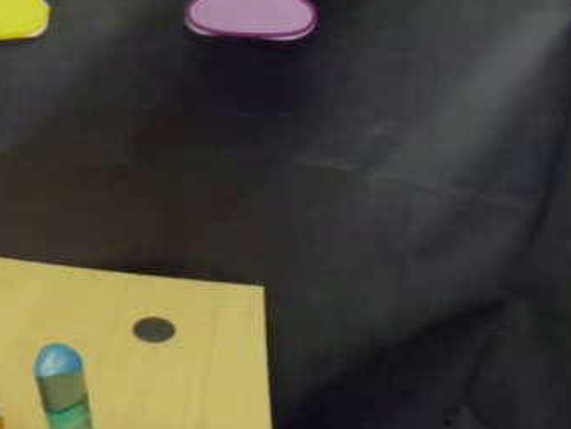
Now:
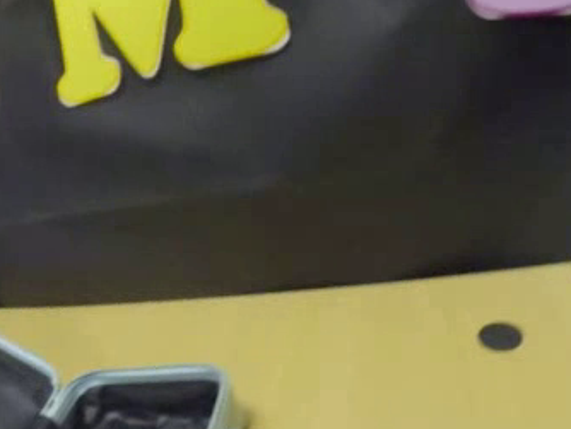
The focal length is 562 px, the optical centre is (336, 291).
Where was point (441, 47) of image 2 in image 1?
[153, 56]
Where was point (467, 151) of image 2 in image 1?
[149, 163]
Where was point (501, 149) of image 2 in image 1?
[182, 167]
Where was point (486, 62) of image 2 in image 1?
[190, 76]
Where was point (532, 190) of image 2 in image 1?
[206, 211]
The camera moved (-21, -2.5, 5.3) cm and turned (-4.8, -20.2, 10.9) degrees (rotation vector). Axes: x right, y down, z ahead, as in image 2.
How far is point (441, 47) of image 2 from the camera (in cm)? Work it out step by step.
In image 1: (153, 56)
Lens distortion: too large to triangulate
Depth ≈ 64.2 cm
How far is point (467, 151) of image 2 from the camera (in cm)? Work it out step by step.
In image 1: (149, 163)
Lens distortion: too large to triangulate
Depth ≈ 72.2 cm
